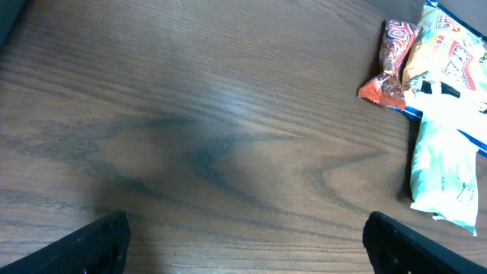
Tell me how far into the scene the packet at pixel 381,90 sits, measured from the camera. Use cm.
28.5 cm
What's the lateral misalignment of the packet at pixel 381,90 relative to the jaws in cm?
15.8 cm to the right
